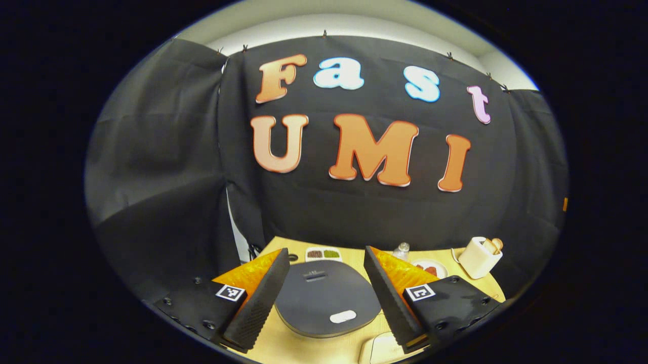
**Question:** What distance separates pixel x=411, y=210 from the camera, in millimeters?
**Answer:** 673 millimeters from the camera.

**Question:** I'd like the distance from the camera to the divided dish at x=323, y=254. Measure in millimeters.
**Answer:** The divided dish at x=323, y=254 sits about 667 millimeters away.

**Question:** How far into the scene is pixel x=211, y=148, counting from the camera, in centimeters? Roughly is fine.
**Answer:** That's 71 centimeters.

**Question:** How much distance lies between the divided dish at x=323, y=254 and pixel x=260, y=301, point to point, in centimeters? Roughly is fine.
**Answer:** Best guess: 66 centimeters.

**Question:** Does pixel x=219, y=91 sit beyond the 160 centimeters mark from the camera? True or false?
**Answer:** False

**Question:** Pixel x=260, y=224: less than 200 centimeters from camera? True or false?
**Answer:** True

